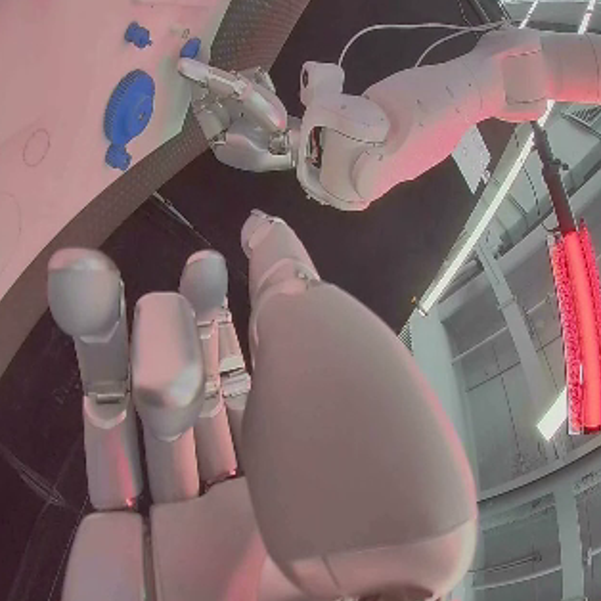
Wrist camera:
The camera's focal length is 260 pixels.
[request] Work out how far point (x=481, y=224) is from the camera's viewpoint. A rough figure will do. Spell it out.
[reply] two hundred twenty-four centimetres
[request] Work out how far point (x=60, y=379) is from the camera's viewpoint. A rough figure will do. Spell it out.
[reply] fifty-three centimetres
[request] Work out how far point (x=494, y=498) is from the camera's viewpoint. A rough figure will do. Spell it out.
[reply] one hundred thirty-three centimetres
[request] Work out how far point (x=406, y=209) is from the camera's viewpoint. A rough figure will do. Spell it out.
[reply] one hundred eight centimetres
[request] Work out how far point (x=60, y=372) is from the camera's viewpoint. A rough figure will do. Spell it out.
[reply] fifty-four centimetres
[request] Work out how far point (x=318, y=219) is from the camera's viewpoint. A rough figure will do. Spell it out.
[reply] one hundred seven centimetres
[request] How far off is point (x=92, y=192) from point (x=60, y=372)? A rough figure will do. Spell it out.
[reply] sixty-three centimetres
